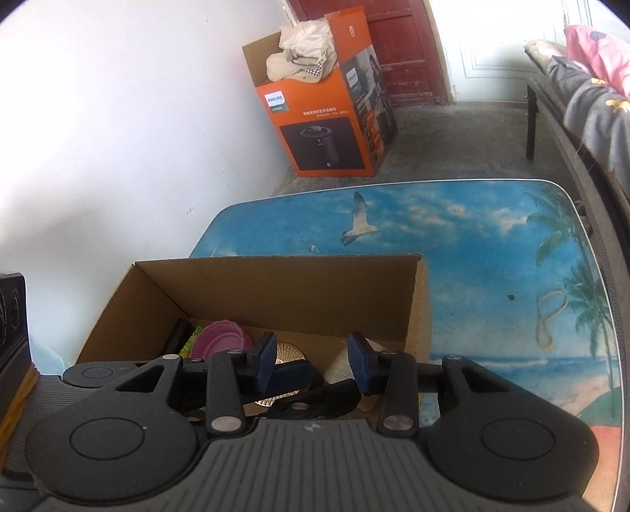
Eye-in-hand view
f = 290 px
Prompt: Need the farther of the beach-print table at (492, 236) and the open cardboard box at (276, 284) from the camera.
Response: the beach-print table

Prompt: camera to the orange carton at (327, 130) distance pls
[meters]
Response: 1.107 meters

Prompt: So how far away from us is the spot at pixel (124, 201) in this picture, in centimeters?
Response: 75.4 centimeters

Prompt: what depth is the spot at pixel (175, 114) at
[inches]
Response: 34.0 inches

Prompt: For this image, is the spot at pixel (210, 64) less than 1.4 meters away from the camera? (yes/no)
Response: yes

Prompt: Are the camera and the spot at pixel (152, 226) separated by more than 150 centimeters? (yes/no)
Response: no

